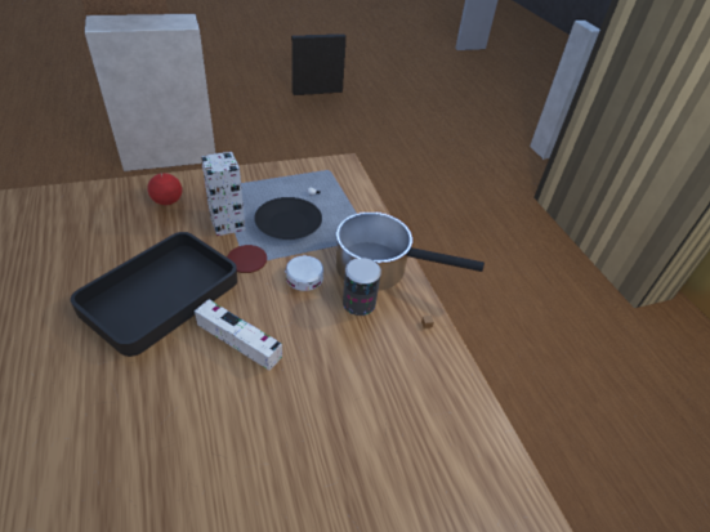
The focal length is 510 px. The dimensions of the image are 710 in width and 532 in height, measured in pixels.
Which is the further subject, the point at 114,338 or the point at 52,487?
the point at 114,338

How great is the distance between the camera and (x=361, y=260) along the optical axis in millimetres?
1074

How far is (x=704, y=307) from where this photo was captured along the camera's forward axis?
6.954 feet

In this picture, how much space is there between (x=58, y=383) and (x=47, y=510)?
0.763ft

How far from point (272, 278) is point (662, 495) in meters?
1.382

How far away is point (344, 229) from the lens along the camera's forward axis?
3.957 feet

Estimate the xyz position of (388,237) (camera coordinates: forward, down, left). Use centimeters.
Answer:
(125.1, -7.0, -8.2)

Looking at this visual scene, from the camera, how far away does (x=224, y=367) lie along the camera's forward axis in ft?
3.251

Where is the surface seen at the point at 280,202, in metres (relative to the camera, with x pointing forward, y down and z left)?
(1.344, -0.165, 0.195)

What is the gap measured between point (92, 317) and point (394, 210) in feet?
5.483

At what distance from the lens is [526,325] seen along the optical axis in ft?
6.599

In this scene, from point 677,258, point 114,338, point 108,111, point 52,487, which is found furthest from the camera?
point 108,111

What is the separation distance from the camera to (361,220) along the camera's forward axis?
1.226 m

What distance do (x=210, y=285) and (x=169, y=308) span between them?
3.96 inches

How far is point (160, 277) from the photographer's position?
1142mm

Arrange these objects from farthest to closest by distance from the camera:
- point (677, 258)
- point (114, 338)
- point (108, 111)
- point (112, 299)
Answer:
point (108, 111), point (677, 258), point (112, 299), point (114, 338)

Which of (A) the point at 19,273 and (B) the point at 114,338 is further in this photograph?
(A) the point at 19,273

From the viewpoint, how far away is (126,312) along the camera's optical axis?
1.066m

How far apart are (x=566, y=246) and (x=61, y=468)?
217.1 cm

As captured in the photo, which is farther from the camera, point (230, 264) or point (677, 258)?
point (677, 258)

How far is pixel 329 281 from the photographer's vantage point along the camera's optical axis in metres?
1.176

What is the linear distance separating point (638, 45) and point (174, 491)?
209.3 centimetres

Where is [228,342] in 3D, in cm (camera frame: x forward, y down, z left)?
(102.2, 15.1, 25.1)
